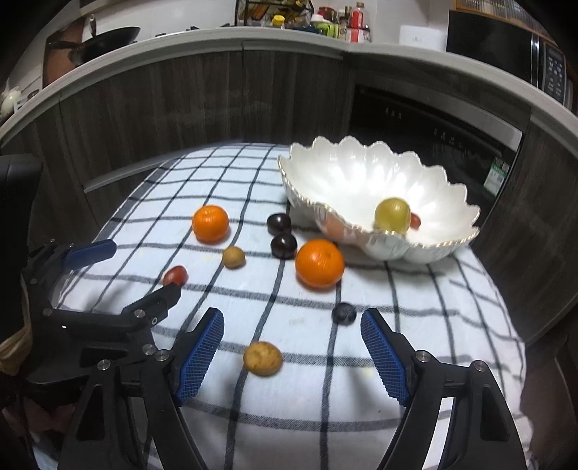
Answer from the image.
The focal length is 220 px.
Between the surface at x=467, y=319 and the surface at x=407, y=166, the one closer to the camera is the surface at x=467, y=319.
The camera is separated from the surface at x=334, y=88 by sixty-four centimetres.
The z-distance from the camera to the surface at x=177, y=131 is fifty-four centimetres.
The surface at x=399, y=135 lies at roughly fifty-six centimetres from the camera.
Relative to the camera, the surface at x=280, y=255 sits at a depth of twenty-three centimetres.
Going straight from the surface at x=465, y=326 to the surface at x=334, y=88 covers eighty-two centimetres.
